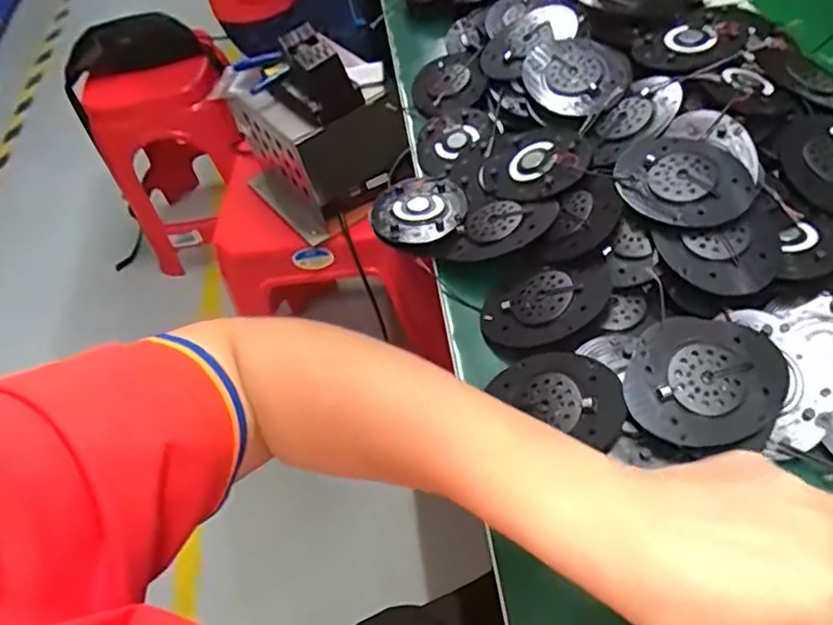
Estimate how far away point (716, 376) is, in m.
0.341
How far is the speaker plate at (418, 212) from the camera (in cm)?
47.5
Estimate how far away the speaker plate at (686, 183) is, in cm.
40.5
